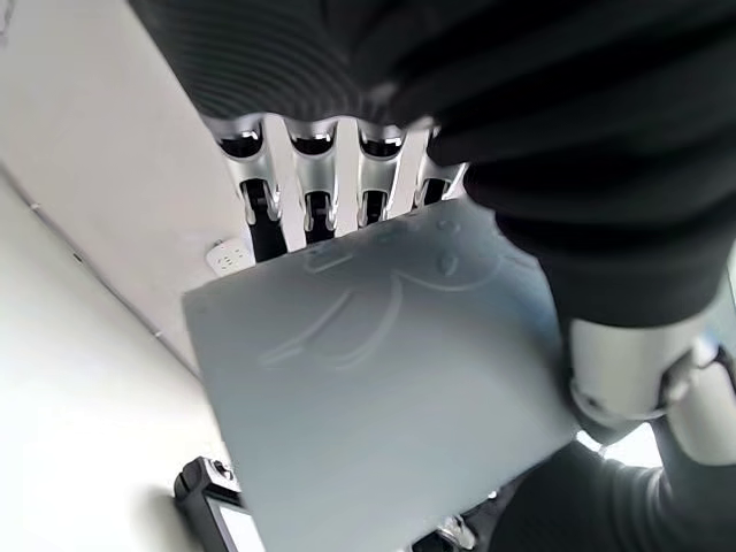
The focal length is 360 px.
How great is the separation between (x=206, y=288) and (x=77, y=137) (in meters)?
0.667

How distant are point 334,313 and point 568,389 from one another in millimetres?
67

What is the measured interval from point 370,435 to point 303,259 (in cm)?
5.1

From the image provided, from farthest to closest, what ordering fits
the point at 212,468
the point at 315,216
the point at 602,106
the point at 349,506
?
the point at 212,468 > the point at 315,216 > the point at 349,506 > the point at 602,106

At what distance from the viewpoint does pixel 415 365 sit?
0.298 ft

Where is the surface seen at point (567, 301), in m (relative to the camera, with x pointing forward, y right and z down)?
(0.077, 0.041, 0.001)

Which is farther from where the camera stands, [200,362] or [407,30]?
[200,362]

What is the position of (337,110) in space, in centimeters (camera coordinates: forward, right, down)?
(7.9, -0.9, -4.1)

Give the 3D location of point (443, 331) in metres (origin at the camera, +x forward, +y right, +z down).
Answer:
(0.091, 0.017, 0.009)

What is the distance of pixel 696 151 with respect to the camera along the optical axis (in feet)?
0.168

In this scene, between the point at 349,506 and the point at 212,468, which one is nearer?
the point at 349,506

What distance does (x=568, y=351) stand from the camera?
9.0cm

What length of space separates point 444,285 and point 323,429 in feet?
0.156

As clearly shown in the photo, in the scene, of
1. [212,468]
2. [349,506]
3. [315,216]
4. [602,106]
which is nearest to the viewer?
[602,106]

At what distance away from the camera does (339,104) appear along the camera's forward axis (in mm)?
77

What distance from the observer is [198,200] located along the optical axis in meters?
0.637

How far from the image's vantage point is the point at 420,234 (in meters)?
0.105

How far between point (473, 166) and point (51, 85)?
2.456 ft

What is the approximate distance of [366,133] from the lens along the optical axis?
0.406 feet

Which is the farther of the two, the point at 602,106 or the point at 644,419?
the point at 644,419

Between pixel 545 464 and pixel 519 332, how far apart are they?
6.7 cm

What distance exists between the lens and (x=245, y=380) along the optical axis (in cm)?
8.8

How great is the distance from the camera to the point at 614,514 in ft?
0.361
